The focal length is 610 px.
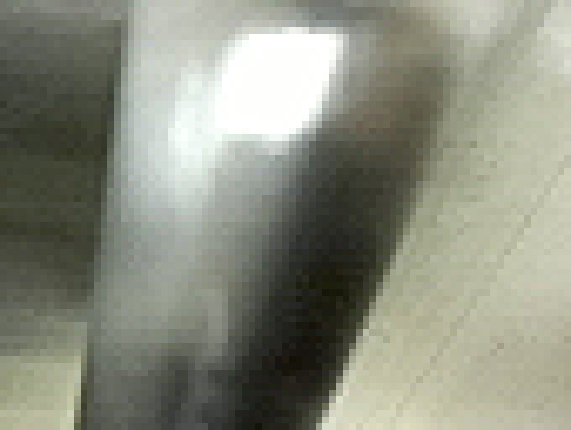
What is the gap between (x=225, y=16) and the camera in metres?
0.073

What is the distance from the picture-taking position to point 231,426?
95 millimetres

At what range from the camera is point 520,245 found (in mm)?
775

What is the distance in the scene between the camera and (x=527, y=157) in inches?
29.37

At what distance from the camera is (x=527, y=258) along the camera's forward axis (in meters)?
0.780

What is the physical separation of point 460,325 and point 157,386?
0.758 metres

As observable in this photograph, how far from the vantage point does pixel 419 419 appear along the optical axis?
33.52 inches

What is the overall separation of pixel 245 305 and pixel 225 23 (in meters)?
0.038

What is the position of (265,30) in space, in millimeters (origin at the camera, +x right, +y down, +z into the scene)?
(-3, -22, 72)

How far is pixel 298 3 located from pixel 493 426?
2.898 ft

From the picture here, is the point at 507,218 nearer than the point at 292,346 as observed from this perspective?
No

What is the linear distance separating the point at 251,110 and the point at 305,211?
0.015 metres

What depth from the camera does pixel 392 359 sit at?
80.9cm

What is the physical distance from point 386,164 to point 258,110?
0.022 m

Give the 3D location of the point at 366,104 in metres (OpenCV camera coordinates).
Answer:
(0.010, -0.014, 0.079)

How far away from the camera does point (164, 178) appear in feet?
0.260

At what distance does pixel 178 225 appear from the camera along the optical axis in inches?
3.16

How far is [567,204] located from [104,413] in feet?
2.478

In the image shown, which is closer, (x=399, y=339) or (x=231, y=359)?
(x=231, y=359)

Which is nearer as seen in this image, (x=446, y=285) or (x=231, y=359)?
(x=231, y=359)

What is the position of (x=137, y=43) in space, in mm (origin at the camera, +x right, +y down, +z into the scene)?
(-20, -24, 81)
